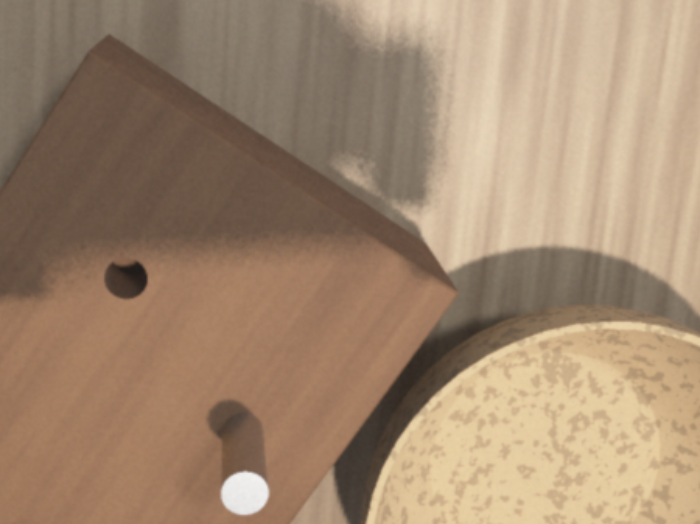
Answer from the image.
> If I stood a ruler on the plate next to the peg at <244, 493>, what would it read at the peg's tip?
25mm
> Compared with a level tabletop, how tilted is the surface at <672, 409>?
37°
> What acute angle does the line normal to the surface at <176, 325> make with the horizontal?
90°
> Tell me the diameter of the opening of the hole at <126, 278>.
8mm
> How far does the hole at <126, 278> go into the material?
16mm
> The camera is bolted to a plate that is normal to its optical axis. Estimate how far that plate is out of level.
17°
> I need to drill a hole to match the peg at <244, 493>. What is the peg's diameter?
8mm
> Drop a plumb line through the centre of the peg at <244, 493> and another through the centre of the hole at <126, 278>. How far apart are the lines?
38mm
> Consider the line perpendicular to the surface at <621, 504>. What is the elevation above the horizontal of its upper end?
90°
